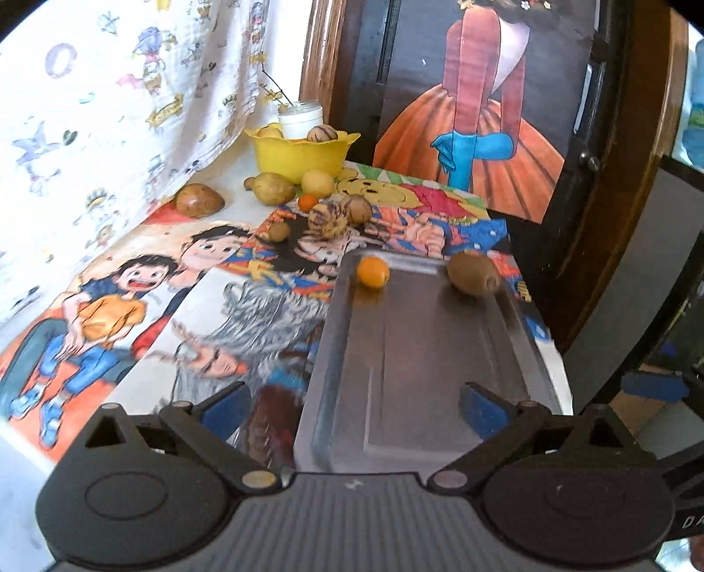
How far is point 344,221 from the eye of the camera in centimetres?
41.4

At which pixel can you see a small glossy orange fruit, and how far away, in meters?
(373,272), 0.339 meters

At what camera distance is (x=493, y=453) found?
0.07 m

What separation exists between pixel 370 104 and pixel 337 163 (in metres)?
0.40

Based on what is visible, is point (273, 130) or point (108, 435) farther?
point (273, 130)

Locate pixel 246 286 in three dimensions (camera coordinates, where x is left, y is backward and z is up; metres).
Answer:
(0.107, -0.310, 0.018)

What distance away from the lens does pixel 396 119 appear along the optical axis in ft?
2.70

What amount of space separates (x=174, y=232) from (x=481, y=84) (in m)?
0.87

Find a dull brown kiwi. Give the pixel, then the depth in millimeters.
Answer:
(474,273), 333 millimeters

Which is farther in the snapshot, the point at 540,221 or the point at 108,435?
the point at 540,221

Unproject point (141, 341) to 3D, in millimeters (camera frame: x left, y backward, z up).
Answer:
(184, -237, -31)

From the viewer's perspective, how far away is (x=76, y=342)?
21.0 centimetres

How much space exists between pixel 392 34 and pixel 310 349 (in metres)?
0.89

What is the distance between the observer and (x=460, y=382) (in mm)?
259

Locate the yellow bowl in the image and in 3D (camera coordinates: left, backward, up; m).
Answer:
(299, 156), at (0.094, -0.512, 0.252)

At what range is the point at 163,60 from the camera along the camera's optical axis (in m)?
0.24

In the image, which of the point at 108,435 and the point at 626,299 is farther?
the point at 626,299

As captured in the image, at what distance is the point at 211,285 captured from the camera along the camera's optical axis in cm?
29.8

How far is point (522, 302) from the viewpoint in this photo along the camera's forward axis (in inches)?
14.51

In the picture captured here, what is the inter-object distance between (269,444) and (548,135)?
41.75 inches
